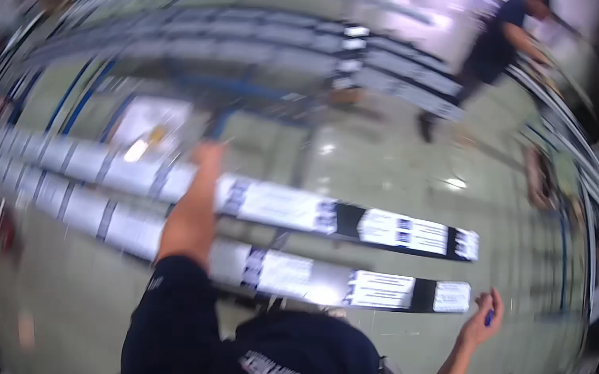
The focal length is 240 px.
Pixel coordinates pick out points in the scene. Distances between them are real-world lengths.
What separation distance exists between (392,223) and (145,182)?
755mm

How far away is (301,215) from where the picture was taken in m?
0.666

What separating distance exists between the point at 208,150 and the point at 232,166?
0.882m

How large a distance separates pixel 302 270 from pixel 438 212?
60.89 inches

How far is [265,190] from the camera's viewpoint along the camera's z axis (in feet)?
2.219

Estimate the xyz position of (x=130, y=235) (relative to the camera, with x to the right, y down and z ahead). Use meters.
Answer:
(-0.498, 0.137, 0.582)

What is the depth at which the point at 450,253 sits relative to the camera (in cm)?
67.0

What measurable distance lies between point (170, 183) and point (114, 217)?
0.717 ft

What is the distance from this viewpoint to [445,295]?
61.4 centimetres

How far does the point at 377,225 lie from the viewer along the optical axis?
0.674m

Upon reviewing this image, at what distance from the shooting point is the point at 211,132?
2.770 ft

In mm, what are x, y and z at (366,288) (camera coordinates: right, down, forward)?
(185, 276, 609)

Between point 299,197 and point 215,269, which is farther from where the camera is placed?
point 299,197

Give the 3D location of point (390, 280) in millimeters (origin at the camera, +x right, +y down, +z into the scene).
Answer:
(257, 261, 615)

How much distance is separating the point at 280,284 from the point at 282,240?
0.138 meters

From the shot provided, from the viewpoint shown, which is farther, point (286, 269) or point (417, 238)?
point (417, 238)

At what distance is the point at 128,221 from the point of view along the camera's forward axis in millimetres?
590

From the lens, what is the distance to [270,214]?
65.6 cm

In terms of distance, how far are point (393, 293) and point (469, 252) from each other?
13.20 inches

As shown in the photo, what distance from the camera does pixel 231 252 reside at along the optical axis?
1.959 ft
